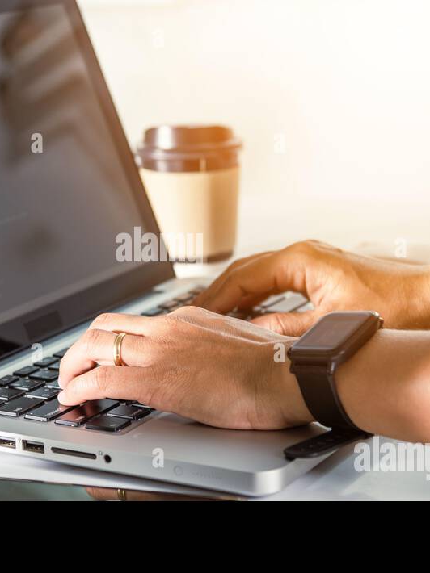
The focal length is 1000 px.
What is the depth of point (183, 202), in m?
1.419
